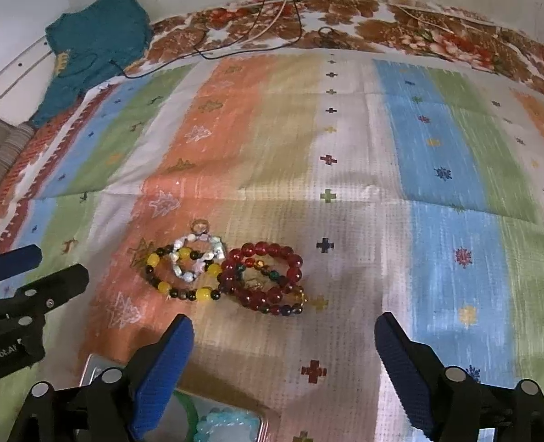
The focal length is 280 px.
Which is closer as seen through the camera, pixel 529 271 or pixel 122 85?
pixel 529 271

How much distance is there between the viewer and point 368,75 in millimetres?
438

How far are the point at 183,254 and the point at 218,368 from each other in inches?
4.67

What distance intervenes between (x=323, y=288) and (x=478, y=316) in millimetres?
150

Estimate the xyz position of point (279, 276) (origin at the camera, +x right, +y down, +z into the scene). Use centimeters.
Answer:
(0.6, 4.9, 24.8)

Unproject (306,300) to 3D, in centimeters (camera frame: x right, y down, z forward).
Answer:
(2.9, 6.7, 23.1)

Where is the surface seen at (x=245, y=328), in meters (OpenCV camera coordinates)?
(-0.023, 0.091, 0.227)

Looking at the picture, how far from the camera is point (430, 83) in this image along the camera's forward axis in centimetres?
41.8

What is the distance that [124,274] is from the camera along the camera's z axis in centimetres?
26.8

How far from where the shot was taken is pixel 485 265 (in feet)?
0.717

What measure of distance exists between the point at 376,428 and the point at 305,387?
6.6 centimetres

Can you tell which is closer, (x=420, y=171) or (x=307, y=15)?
(x=420, y=171)

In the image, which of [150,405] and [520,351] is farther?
[520,351]

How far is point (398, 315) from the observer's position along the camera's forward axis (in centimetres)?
21.0

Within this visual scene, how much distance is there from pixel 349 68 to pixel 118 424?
0.560 meters

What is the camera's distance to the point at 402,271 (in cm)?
23.1

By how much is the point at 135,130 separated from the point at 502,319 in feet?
1.880

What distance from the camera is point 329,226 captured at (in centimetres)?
26.8

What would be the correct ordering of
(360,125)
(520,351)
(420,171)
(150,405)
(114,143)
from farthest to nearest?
1. (114,143)
2. (360,125)
3. (420,171)
4. (520,351)
5. (150,405)

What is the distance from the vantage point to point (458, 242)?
9.29 inches

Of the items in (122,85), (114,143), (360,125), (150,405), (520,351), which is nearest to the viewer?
(150,405)

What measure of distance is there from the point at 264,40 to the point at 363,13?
0.295m

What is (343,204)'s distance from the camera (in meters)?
0.279
